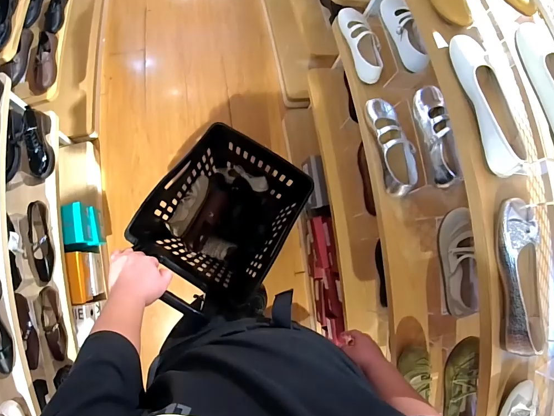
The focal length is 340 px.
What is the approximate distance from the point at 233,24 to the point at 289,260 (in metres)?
1.209

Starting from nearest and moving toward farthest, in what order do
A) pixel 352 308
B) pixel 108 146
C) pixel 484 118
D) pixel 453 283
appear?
pixel 484 118, pixel 453 283, pixel 352 308, pixel 108 146

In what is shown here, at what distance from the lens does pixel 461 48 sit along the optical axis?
435 millimetres

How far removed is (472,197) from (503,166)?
7.4 cm

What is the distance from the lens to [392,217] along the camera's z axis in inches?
29.98

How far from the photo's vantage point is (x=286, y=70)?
1473 millimetres

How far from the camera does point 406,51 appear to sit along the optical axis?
0.684 metres

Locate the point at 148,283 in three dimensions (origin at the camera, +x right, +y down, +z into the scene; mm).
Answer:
(-228, 133, 570)

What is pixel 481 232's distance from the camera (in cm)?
45.4

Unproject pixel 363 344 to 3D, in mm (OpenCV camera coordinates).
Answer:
(188, 280, 662)

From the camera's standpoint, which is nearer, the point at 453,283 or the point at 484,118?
the point at 484,118

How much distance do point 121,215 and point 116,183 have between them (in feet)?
0.513

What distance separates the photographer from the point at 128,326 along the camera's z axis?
0.470 m

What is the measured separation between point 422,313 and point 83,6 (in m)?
1.988

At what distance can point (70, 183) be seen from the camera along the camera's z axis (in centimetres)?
123.6

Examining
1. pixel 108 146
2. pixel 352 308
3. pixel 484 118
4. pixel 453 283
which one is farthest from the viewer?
pixel 108 146

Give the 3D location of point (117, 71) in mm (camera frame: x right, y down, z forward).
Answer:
(-756, -689, 1450)

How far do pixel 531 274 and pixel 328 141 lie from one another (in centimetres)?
77.6

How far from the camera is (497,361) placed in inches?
16.40

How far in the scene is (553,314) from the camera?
0.453m

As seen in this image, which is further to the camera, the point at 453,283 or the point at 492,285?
the point at 453,283

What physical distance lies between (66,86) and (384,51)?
4.467 ft

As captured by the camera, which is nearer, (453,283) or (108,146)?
(453,283)
